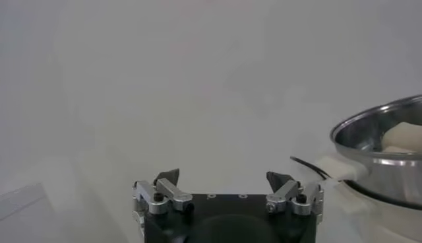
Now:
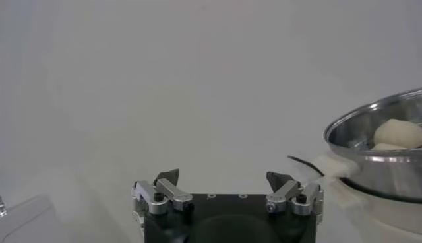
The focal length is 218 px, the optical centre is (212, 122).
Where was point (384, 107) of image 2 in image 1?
[396, 109]
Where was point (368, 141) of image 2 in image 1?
[376, 145]
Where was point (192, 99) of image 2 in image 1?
[196, 95]
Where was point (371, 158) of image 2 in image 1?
[380, 161]
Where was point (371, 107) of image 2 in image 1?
[382, 109]
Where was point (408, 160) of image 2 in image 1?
[419, 164]
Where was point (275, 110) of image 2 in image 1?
[280, 110]
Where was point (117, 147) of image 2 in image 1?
[118, 141]
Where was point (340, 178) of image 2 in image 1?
[346, 181]
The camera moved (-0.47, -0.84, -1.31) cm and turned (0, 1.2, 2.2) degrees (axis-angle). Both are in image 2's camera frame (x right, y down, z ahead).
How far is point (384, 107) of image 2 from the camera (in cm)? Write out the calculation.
Match in image 1: (396, 109)
Lens distortion: small
Without the rotation = (396, 109) rotated by (0, -1.2, -2.2) degrees = (388, 102)
Disparity in y = 102 - 107 = -5 px, too small to triangulate
Depth by eye ≈ 47.2 cm
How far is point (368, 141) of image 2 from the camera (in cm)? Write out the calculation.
Match in image 1: (376, 145)
Lens distortion: small
Without the rotation = (376, 145) rotated by (0, -1.2, -2.2) degrees = (370, 139)
Disparity in x = 370 - 368 = 2 px, too small to triangulate
Depth by eye ≈ 46.4 cm
